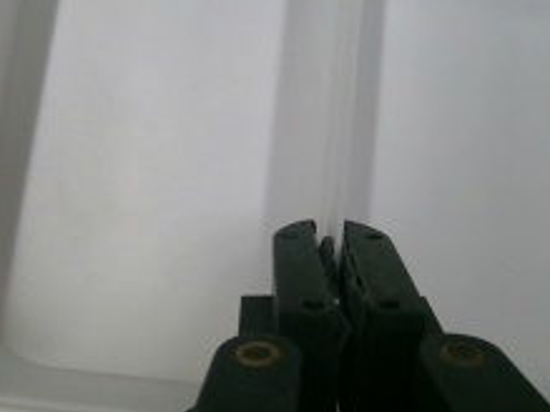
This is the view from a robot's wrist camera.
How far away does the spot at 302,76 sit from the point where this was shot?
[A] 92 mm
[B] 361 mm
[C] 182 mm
C
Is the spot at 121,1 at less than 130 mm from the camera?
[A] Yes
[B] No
B
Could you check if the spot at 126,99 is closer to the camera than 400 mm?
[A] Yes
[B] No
A
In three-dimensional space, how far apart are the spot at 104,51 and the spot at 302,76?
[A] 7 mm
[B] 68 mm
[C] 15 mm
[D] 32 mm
B
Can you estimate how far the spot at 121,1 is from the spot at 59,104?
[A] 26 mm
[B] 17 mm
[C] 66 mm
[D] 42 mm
D
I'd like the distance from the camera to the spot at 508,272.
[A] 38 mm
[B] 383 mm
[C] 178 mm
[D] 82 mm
C
